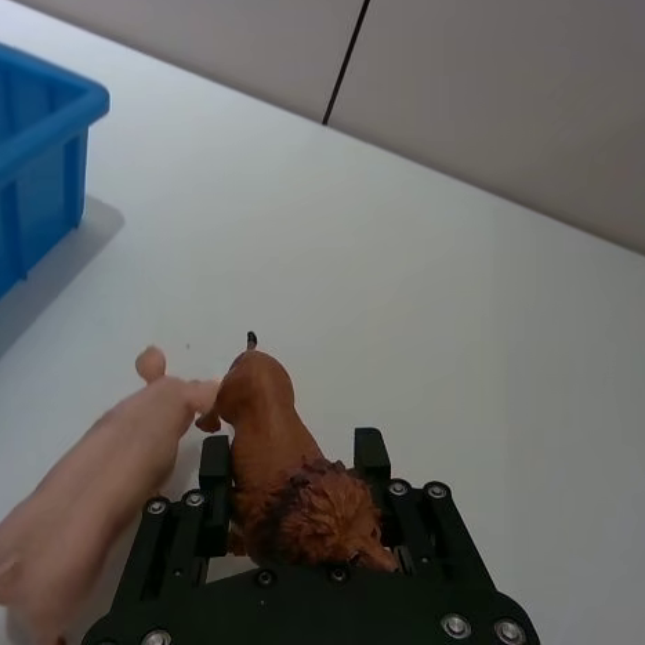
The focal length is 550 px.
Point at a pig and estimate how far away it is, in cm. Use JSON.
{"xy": [44, 555], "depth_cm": 13.9}
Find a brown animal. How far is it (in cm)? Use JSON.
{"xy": [301, 513], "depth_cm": 13.3}
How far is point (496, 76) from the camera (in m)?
0.417
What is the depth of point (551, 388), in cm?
29.6
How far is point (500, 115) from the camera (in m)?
0.433
